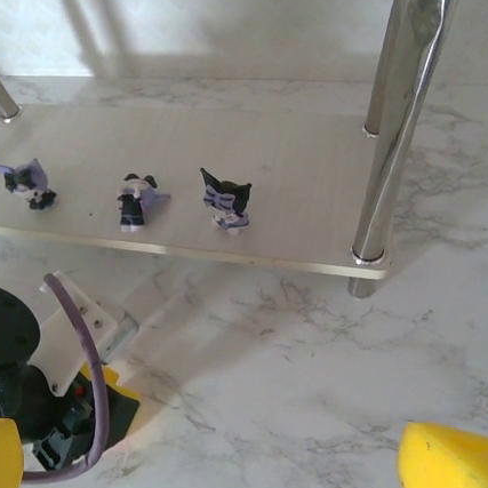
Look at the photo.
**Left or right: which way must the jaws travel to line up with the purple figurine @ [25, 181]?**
Left.

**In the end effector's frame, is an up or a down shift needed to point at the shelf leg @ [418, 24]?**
Up.

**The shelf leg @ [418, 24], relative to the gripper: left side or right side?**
Right.

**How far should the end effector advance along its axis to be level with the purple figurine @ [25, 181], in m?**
0.367 m.

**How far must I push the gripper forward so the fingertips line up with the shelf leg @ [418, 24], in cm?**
18.4 cm.

